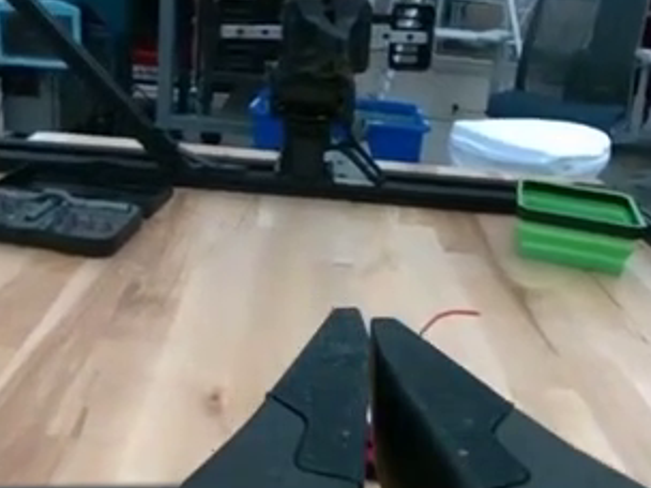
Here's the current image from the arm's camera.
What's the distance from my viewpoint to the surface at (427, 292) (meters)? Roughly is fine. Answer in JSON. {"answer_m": 0.56}
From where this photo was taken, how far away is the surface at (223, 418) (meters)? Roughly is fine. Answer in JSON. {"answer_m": 0.39}
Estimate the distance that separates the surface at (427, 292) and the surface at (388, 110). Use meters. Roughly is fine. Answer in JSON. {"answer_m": 1.87}
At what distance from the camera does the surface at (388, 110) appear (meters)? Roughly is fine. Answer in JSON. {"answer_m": 2.36}
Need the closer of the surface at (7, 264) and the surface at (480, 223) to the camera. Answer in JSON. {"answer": "surface at (7, 264)"}
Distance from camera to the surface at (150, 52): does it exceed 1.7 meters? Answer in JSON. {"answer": true}
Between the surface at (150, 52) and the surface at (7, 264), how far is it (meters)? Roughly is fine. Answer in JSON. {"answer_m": 2.30}
